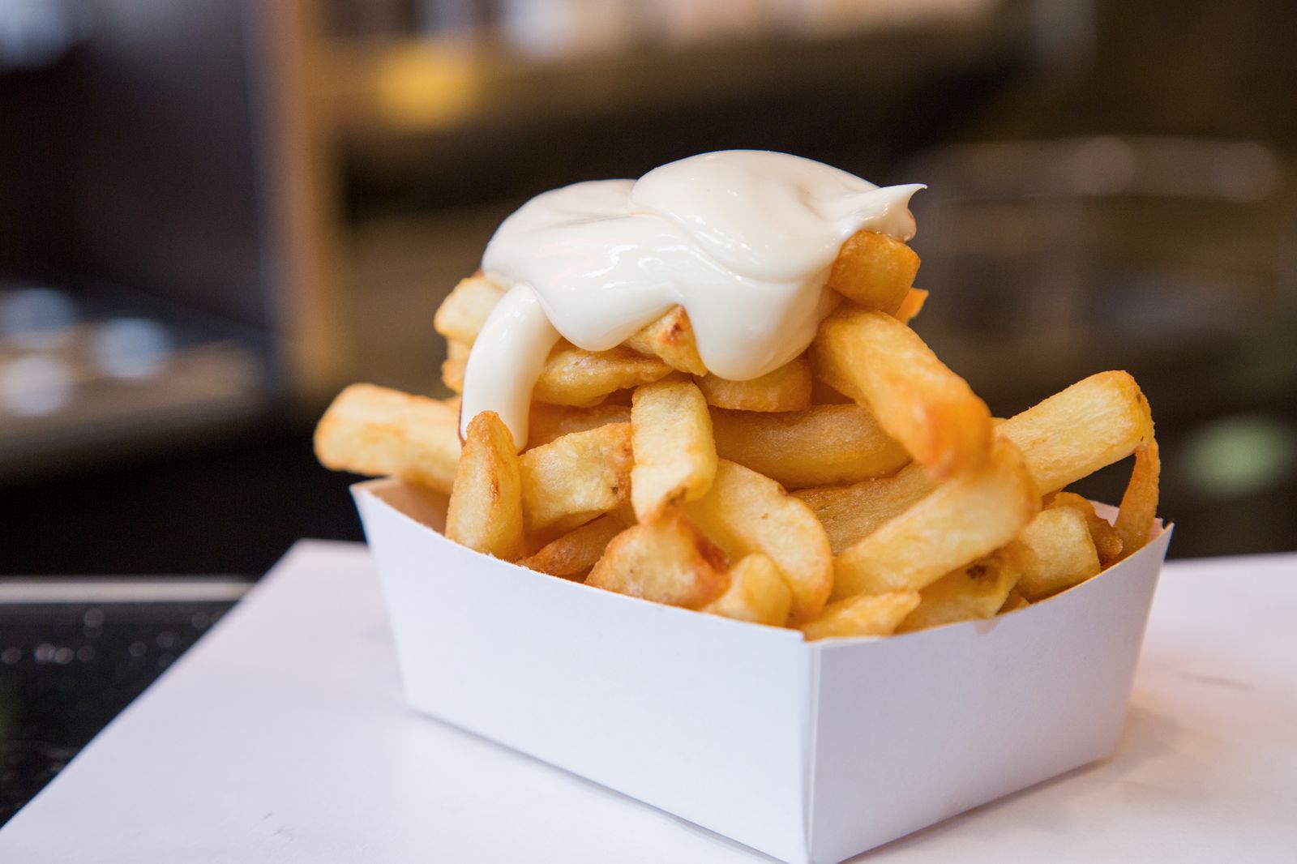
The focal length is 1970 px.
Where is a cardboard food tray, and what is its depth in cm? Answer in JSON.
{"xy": [755, 688], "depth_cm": 33.9}
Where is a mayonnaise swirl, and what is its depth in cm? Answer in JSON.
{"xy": [667, 263], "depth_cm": 36.1}
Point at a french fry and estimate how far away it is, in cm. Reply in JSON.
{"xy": [808, 444], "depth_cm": 37.3}
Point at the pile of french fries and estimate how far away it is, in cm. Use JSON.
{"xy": [776, 471], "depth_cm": 37.7}
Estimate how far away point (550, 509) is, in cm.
37.4
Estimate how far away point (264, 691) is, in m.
0.423
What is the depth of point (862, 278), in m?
0.361
